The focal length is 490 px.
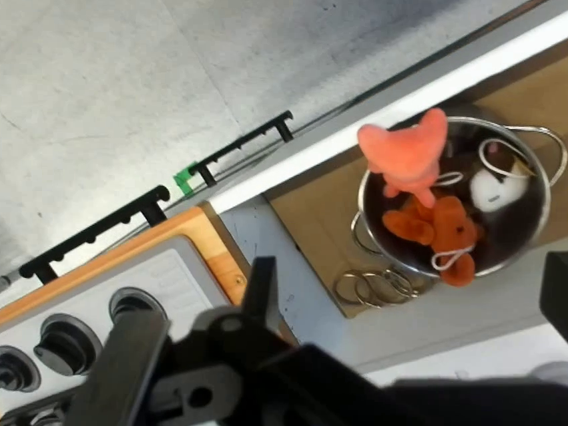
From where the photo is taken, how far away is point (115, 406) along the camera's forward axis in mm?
85

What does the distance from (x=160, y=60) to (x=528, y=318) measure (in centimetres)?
83.7

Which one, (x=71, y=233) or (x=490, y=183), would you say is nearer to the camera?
(x=490, y=183)

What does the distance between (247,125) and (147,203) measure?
1.735 feet

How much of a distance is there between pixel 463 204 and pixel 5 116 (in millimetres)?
1093

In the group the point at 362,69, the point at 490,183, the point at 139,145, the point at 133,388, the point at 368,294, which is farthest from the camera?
the point at 139,145

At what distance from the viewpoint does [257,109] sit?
36.26 inches

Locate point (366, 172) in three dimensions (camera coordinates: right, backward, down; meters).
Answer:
(0.061, -0.358, -0.030)

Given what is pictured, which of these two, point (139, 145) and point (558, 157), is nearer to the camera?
point (558, 157)

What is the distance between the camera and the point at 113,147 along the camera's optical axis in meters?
1.063

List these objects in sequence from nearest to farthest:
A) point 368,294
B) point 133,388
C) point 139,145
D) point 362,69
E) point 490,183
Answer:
point 133,388 < point 490,183 < point 368,294 < point 362,69 < point 139,145

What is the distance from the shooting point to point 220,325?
0.112 metres

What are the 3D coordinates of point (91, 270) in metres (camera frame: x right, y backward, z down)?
(-0.144, -0.386, 0.043)

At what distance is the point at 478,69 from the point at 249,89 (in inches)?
27.03

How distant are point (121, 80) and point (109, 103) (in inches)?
2.32

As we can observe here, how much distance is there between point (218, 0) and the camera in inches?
34.19

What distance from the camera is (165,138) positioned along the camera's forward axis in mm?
1011

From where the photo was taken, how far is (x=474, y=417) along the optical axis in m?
0.080

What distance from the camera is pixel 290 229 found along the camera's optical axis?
1.383 feet

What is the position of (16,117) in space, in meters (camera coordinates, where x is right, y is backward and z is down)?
(-0.573, -1.120, -0.205)

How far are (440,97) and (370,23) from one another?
578 millimetres

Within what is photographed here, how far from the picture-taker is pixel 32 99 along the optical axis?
1.088 m

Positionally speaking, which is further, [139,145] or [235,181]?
[139,145]
